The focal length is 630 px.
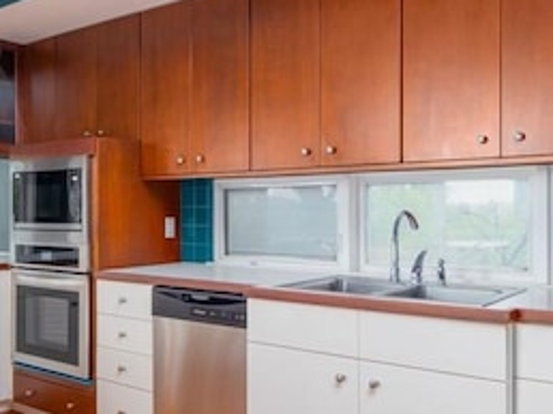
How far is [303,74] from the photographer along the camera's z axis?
2695 mm

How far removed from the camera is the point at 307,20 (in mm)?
2678

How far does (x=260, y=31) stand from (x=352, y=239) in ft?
3.44

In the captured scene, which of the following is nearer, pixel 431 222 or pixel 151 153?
pixel 431 222

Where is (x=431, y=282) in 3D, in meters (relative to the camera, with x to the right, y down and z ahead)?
(0.64, 0.31, 2.67)

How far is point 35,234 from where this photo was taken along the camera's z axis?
11.3 feet

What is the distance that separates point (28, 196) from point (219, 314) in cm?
148

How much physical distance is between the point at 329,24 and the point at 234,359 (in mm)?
1447

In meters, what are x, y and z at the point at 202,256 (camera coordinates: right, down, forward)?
(-0.42, 0.27, 3.53)

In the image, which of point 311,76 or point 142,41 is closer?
point 311,76

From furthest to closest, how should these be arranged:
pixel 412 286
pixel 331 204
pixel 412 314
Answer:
pixel 331 204 > pixel 412 286 > pixel 412 314

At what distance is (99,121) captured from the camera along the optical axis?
351 centimetres

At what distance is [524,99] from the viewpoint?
2.17 metres

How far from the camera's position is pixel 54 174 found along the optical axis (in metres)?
3.33

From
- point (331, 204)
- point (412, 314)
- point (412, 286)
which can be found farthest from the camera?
point (331, 204)

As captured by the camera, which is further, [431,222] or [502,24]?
[431,222]

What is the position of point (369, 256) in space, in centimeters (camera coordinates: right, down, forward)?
(43, 22, 297)

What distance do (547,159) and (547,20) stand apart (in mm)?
464

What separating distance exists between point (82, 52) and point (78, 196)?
92 cm

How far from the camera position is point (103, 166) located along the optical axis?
125 inches

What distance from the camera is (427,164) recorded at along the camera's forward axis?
2.38 meters

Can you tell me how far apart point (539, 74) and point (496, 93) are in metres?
0.15

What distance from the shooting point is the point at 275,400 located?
98.8 inches
